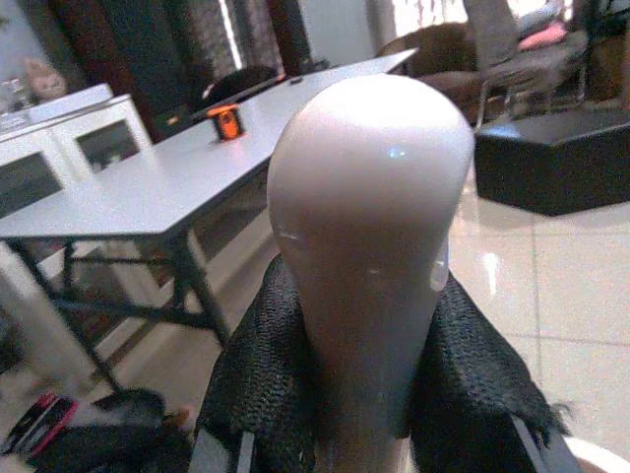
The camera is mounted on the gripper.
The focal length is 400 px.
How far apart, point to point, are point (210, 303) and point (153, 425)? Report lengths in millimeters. 416 millimeters
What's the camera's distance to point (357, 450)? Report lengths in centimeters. 7.0 centimeters
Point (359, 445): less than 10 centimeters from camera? yes
